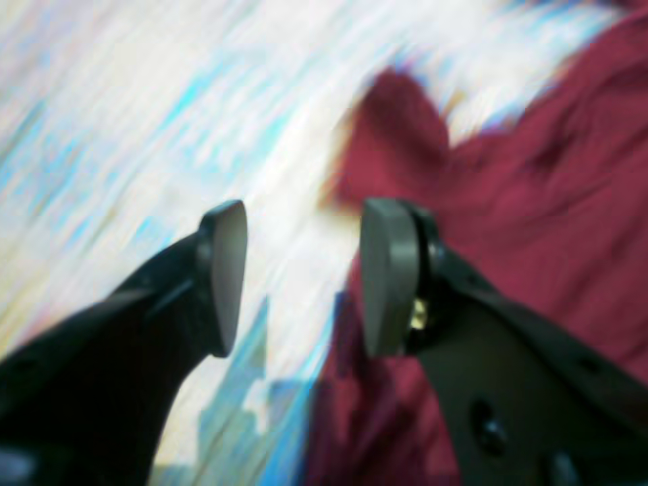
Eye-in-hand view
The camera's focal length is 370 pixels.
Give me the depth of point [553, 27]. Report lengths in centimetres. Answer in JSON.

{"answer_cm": 24.2}

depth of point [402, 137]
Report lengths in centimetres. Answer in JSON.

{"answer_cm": 23.5}

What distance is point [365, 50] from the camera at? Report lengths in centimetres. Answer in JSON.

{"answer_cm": 25.3}

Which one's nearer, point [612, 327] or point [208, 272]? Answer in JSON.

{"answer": "point [208, 272]"}

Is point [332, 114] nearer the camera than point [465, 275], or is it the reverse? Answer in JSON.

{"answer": "point [465, 275]"}

